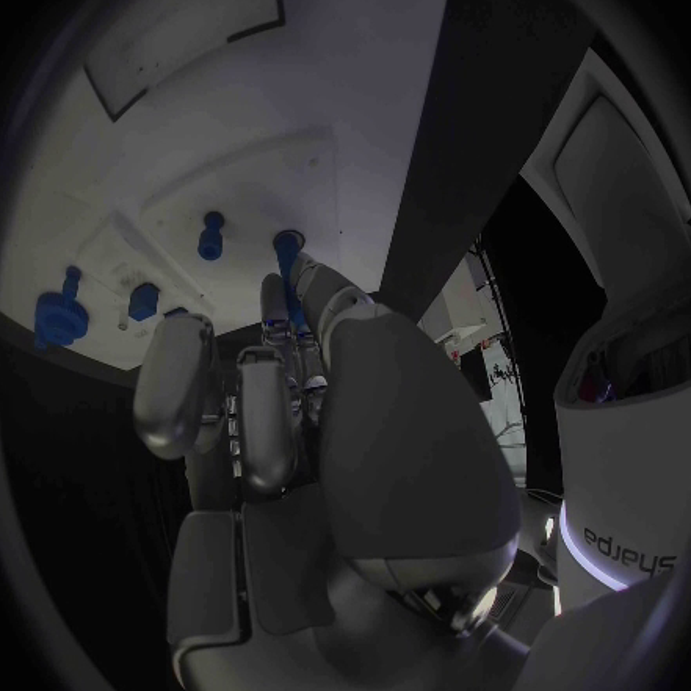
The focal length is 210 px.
[request] How far from the camera would you say the surface at (436, 328) is?
A. 1.4 feet
B. 4.7 feet
C. 2.5 feet
[reply] B
[request] Estimate the distance between the camera and the surface at (433, 325).
A. 4.8 feet
B. 7.9 feet
[reply] A
[request] Is it the case that the surface at (248, 165) is closer to the camera than the surface at (409, 162)?
A. Yes
B. No
[reply] A
[request] Please identify which of the surface at (464, 157) and the surface at (492, 408) is nearest the camera.
A. the surface at (464, 157)
B. the surface at (492, 408)
[reply] A
[request] Please determine how far apart the surface at (433, 325) and the surface at (436, 328) are. In feet, please.
[reply] 0.1 feet
